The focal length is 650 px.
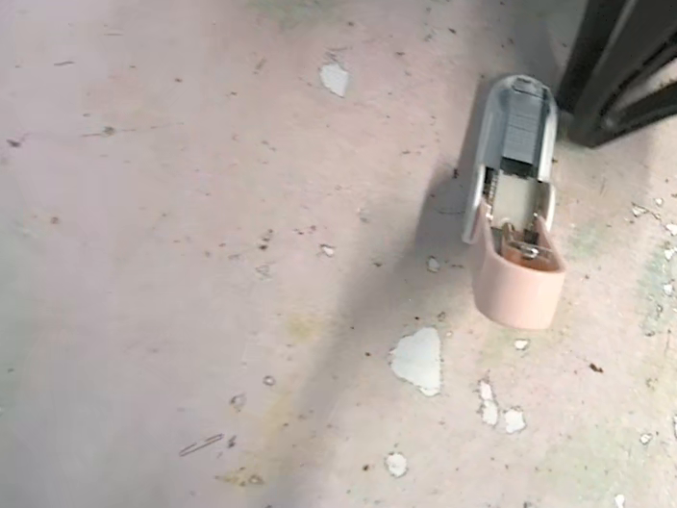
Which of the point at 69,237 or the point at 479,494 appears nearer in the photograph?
the point at 479,494

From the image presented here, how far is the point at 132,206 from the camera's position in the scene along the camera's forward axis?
23.9 centimetres

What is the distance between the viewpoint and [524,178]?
217 millimetres

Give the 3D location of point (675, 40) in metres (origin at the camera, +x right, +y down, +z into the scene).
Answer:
(0.097, -0.058, 0.169)

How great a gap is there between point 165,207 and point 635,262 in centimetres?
16.3

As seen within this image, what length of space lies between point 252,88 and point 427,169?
0.217ft

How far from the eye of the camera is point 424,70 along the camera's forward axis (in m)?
0.244

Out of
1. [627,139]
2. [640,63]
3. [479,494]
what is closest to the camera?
[640,63]

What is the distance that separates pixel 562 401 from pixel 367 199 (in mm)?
95

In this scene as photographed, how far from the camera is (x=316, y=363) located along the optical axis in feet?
0.740

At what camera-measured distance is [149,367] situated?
22.9cm

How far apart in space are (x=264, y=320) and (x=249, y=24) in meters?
0.100

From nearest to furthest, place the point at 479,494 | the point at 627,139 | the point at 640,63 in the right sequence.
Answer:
1. the point at 640,63
2. the point at 479,494
3. the point at 627,139

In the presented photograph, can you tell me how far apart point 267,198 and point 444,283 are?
0.215ft

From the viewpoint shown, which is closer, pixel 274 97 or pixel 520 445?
pixel 520 445

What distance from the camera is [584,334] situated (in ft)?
0.725

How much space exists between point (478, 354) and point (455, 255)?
0.034m

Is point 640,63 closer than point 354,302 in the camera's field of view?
Yes

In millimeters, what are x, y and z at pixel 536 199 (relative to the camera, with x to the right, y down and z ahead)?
(67, -17, 213)

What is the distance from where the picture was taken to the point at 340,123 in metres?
0.241

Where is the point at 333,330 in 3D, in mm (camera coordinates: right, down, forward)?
(1, 23, 227)

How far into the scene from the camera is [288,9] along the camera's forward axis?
25.1cm

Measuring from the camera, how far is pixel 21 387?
0.755 feet
